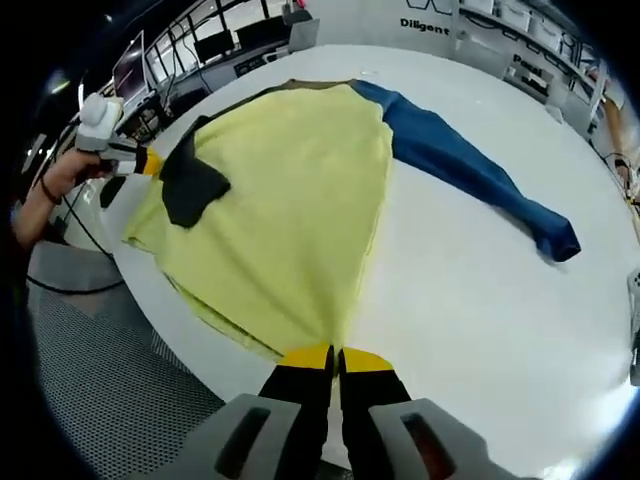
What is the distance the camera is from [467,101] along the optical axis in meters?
0.272

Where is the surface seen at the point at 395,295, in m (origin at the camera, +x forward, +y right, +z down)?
(0.133, 0.041, 0.030)

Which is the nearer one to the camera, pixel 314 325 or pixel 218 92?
pixel 314 325

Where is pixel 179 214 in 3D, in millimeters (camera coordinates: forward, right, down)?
(180, -164, -39)

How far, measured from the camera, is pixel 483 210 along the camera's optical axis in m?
0.156

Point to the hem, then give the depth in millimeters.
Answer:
(300, 330), 123 millimeters

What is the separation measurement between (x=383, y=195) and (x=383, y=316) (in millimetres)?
98

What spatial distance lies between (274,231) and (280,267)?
31 mm

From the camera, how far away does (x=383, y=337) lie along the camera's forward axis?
121 mm

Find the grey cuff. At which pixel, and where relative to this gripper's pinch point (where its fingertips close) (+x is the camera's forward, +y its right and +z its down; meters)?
[190,185], offset (0.064, -0.172, -0.129)

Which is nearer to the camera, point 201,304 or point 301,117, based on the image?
point 201,304

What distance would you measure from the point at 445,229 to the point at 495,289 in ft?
0.210

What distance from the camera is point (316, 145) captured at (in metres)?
0.199

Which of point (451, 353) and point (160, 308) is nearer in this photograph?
point (451, 353)

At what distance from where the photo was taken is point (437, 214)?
0.158 m

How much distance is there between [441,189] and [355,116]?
0.143 m

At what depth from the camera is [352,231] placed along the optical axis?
0.151 m

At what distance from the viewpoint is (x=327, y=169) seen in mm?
181

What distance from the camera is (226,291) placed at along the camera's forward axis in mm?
139
